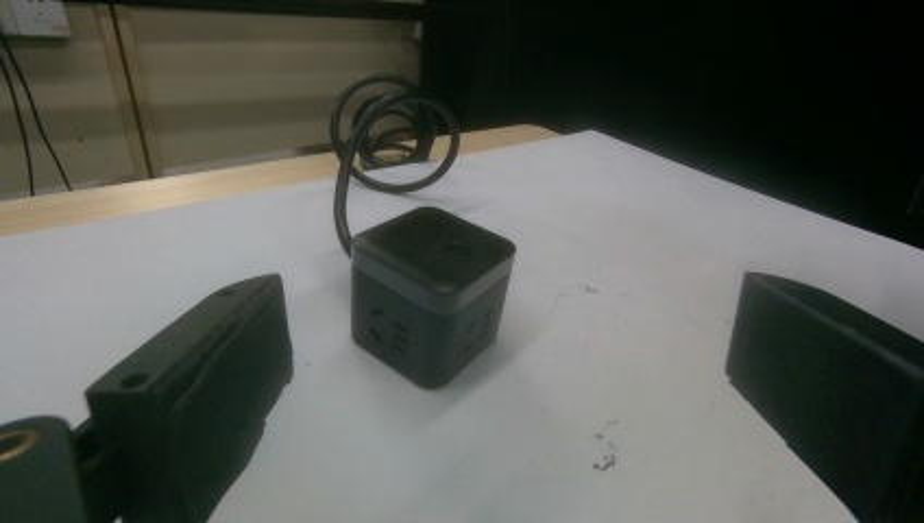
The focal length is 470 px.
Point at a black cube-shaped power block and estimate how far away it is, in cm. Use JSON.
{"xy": [432, 262], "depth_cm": 20.3}
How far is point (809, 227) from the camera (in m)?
0.442
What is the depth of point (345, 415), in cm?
20.0
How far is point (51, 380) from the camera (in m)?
0.193
